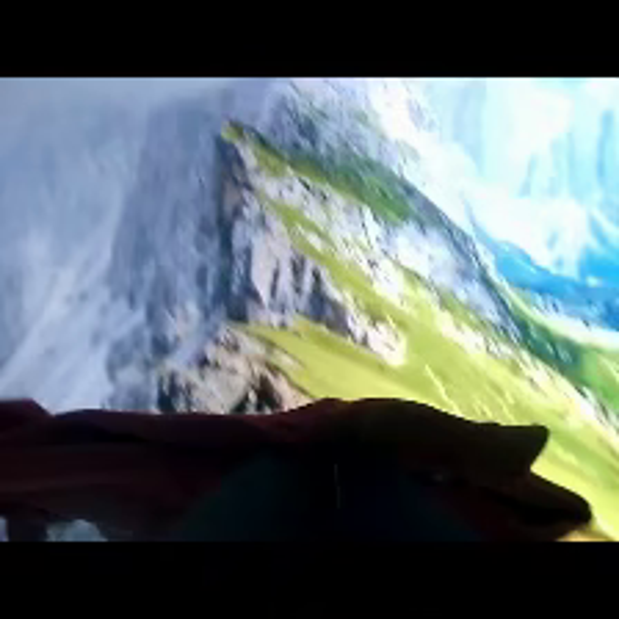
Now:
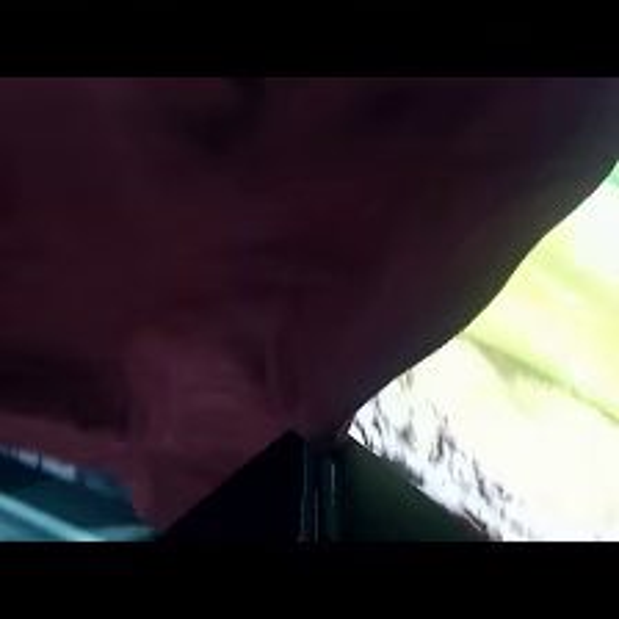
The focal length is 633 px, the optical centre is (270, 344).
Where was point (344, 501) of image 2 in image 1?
on the gripper
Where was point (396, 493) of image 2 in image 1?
on the gripper
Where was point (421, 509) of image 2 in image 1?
on the gripper
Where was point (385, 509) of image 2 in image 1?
on the gripper
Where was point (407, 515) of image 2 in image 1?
on the gripper
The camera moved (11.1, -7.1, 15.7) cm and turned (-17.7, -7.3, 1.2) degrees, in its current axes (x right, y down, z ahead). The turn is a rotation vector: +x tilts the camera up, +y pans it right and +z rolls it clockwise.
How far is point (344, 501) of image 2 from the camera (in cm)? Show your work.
Same point in image 1: it moves with the camera, so can't triangulate
Depth ~ 12.8 cm
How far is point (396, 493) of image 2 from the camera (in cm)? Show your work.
Same point in image 1: it moves with the camera, so can't triangulate
Depth ~ 11.9 cm
